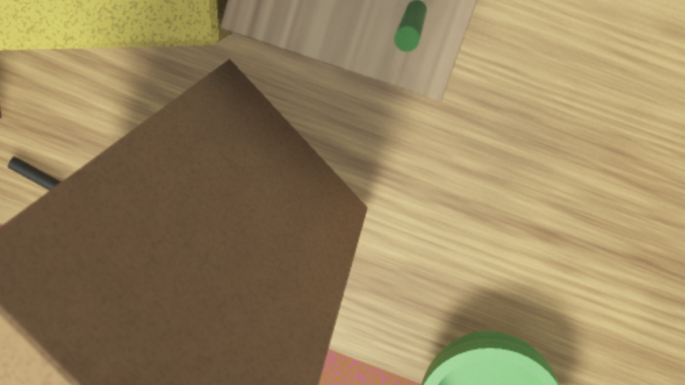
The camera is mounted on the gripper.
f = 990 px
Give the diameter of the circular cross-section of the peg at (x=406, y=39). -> ~0.6 centimetres
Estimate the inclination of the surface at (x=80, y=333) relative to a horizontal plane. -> ~90°
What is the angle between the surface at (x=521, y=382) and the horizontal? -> ~0°
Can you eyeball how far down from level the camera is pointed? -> ~72°
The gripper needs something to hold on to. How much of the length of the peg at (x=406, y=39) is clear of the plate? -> ~6.4 centimetres
